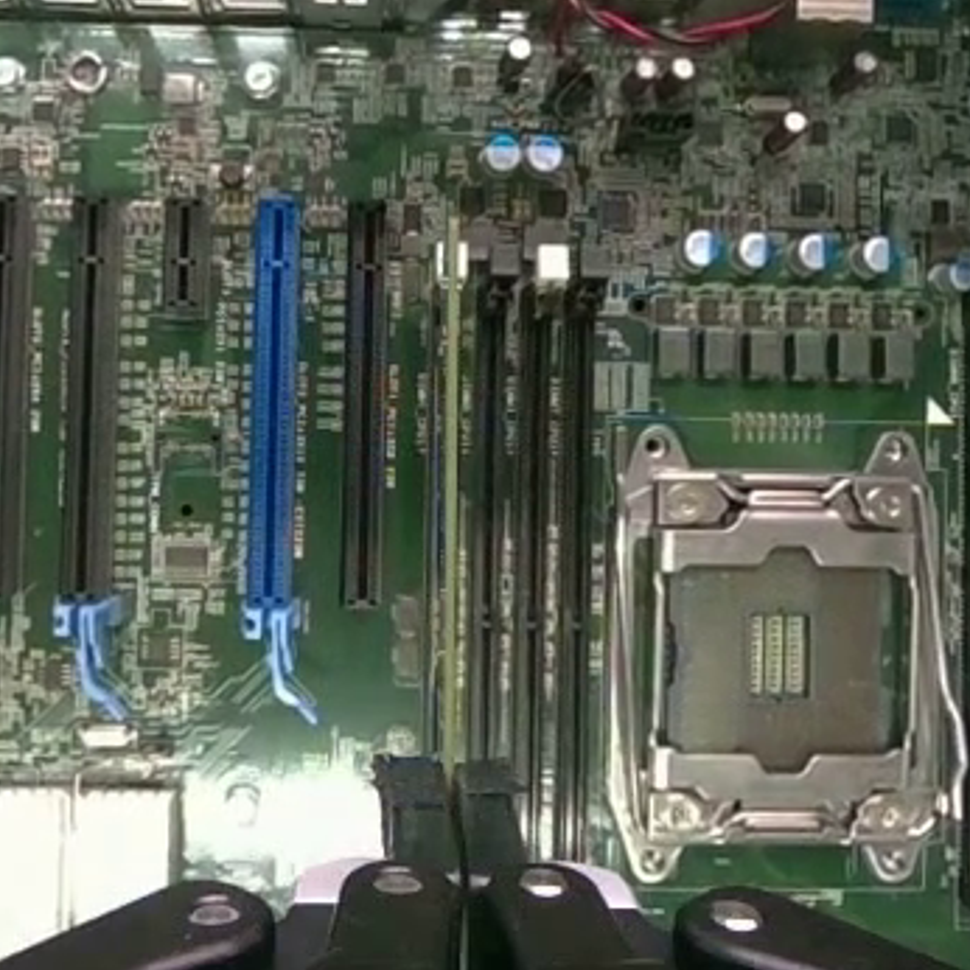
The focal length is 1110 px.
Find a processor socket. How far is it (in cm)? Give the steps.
Position in the image: (777, 671)
Edge pixels: (787, 472), (787, 842)
Span in pixels = 842 − 472 = 370 px
Real span ≈ 8.4 cm
Distance = focal length × real span ÷ span in pixels = 1110 × 8.4 ÷ 370 = 25.2 cm
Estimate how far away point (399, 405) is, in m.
0.254
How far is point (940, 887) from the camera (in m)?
0.253
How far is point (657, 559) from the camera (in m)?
0.249
